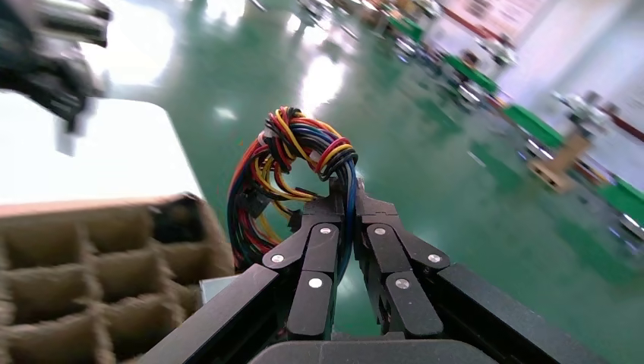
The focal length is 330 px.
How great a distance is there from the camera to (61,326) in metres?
0.41

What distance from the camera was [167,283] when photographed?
0.49 m

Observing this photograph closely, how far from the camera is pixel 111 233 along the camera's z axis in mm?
558

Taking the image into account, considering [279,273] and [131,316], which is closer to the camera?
[279,273]

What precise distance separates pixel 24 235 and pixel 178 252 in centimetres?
20.8

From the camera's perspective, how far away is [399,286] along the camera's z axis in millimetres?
88

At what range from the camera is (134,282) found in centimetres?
54.8

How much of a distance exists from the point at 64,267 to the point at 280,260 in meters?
0.50

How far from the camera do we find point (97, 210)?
51.9 cm

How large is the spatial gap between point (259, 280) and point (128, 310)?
0.47 m

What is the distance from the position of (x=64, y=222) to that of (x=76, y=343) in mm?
177

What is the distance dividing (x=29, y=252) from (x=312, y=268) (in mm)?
595

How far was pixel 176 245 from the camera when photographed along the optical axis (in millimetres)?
551

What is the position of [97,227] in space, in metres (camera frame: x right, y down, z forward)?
(-0.370, 0.069, 0.536)

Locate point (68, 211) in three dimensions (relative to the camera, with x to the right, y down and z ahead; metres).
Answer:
(-0.383, 0.039, 0.492)

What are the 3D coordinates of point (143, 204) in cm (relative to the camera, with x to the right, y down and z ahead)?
(-30.4, 3.2, 55.6)

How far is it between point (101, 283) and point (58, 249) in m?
0.10

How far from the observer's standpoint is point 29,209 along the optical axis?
46.3 cm

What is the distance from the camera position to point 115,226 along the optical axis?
556mm

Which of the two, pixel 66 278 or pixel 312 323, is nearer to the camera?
pixel 312 323
